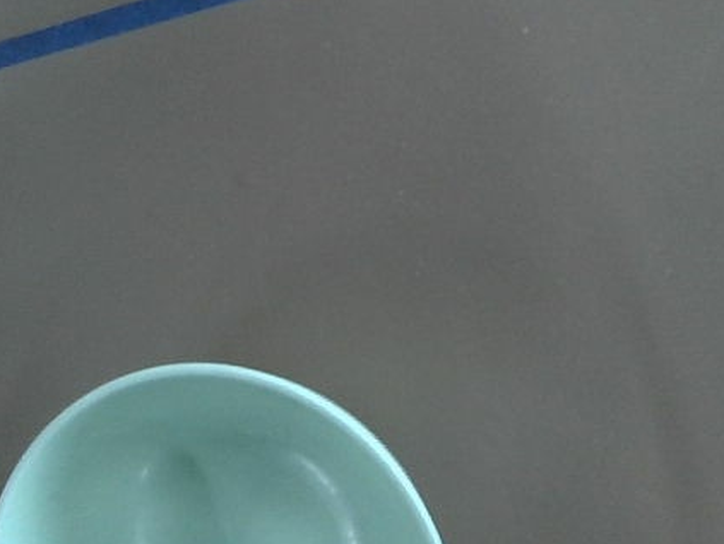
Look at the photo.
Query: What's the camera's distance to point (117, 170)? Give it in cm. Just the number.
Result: 27.6
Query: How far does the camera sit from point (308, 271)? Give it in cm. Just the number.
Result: 26.6
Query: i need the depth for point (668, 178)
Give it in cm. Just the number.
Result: 24.7
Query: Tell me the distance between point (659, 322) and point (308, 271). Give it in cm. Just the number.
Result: 11.0
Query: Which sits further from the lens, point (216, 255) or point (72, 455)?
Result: point (216, 255)
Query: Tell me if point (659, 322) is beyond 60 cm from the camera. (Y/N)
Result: N.
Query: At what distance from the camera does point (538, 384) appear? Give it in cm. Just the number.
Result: 25.5
